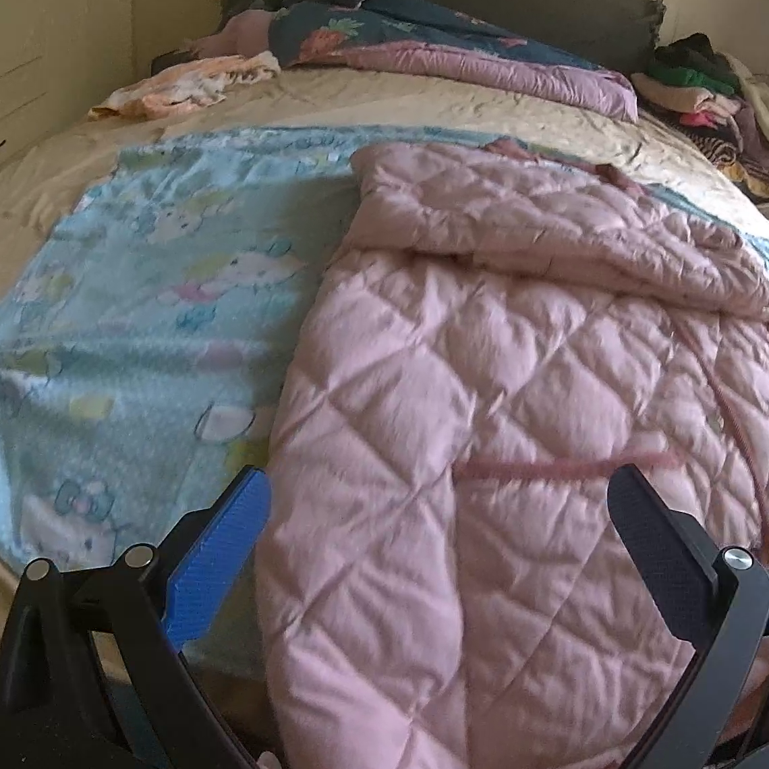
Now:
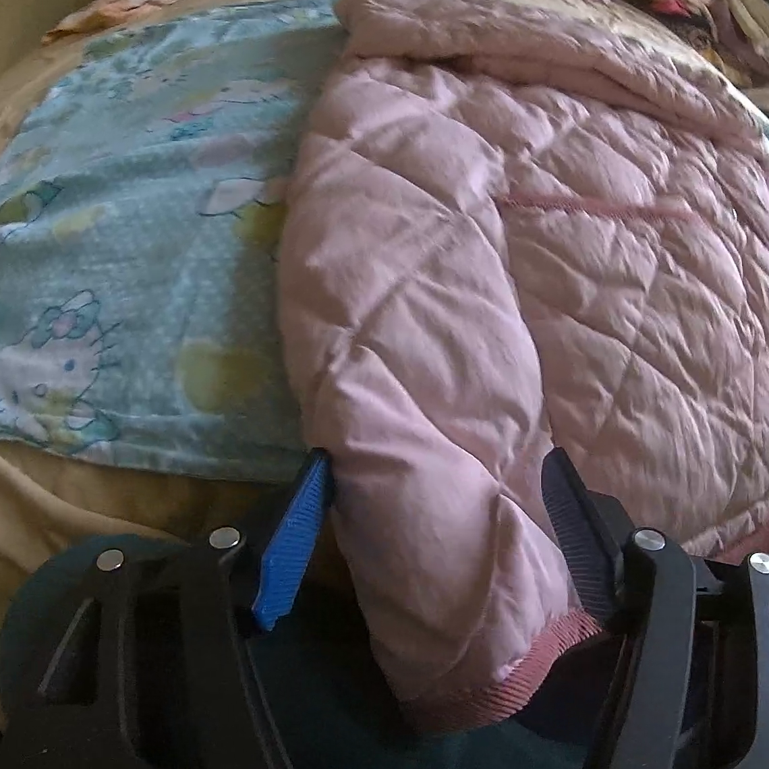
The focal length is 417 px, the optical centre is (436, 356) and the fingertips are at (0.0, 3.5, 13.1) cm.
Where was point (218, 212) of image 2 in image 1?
[212, 440]
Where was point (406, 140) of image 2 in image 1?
[377, 397]
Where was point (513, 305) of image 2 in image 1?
[446, 586]
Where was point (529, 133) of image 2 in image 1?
[507, 373]
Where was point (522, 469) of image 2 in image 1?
[434, 708]
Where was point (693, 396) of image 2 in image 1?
[610, 654]
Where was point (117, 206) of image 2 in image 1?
[125, 404]
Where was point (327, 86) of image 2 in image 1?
[323, 291]
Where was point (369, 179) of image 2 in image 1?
[336, 448]
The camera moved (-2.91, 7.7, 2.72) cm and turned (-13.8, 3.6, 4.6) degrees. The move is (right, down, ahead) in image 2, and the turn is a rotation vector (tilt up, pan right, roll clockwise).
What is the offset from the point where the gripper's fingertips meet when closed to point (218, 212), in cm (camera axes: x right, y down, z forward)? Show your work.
In image 1: (212, 440)
Lens distortion: too large to triangulate
Depth by eye ≈ 17.4 cm
Right of the camera ≈ -10.6 cm
Down from the camera ≈ -7.0 cm
From the fingertips = (right, down, depth) − fingertips = (-10.6, -7.0, 17.4) − (0.0, 3.5, 13.1) = (-10.6, -10.5, 4.3) cm
Is that point where the fingertips would close? no
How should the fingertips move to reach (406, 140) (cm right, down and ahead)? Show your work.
In image 1: (377, 397)
Lens distortion: too large to triangulate
Depth by eye ≈ 18.3 cm
Right of the camera ≈ -1.5 cm
Down from the camera ≈ -10.5 cm
From the fingertips = (right, down, depth) − fingertips = (-1.5, -10.5, 18.3) − (0.0, 3.5, 13.1) = (-1.5, -14.0, 5.2) cm
Is that point where the fingertips would close? no
